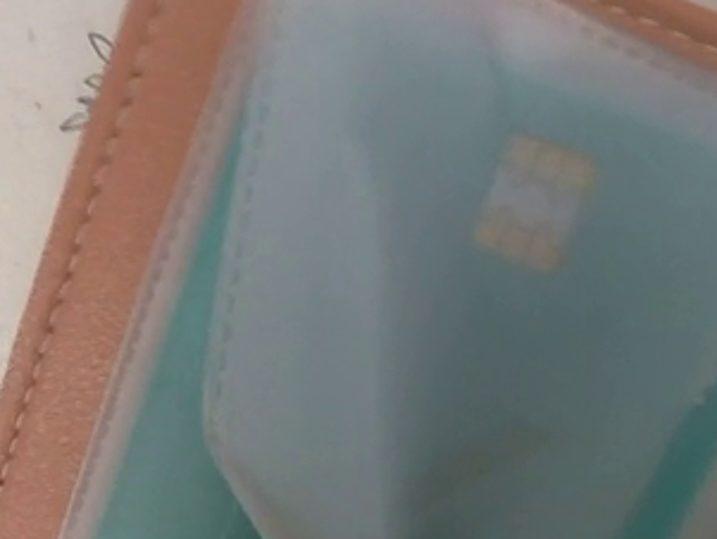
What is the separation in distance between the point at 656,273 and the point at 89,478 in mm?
63

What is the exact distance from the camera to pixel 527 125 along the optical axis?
90mm

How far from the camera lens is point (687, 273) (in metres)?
0.091

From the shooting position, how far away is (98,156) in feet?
0.315

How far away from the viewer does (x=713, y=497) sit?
9.6cm

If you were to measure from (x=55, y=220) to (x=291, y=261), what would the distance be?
0.026 m

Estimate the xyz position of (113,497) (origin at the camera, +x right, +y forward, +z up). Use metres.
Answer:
(-0.026, 0.100, -0.024)

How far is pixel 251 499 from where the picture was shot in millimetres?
95

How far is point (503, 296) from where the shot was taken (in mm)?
93

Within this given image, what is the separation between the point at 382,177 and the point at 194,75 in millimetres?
22

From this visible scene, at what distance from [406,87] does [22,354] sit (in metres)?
0.049

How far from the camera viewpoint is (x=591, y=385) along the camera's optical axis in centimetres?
9.4

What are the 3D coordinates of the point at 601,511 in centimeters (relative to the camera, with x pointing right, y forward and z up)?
(2.5, 9.6, -2.5)

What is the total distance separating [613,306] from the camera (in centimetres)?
9.2

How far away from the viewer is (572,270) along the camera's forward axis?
0.092 metres

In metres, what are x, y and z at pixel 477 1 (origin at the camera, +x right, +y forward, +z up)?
(0.011, 0.089, 0.025)
